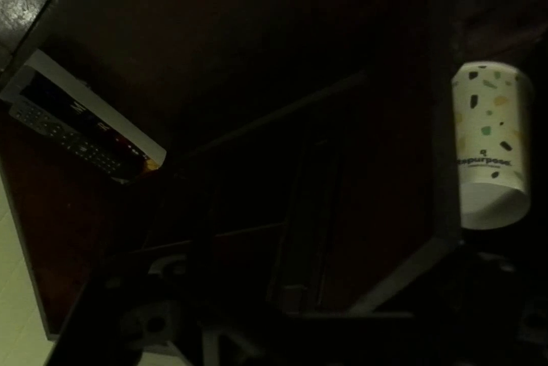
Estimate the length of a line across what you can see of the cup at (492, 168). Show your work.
Physical size ≈ 13.3 cm
Edges: (492, 61), (492, 228)
Size in pixels = 228 − 61 = 167 px
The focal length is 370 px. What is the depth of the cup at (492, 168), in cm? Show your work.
Depth = focal length × physical size / size in pixels = 370 × 13.3 / 167 = 29.5 cm
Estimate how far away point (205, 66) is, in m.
0.388
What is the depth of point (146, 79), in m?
0.424
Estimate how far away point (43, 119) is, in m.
0.441
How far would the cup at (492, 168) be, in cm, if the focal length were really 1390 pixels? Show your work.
Depth = focal length × physical size / size in pixels = 1390 × 13.3 / 167 = 110.7 cm
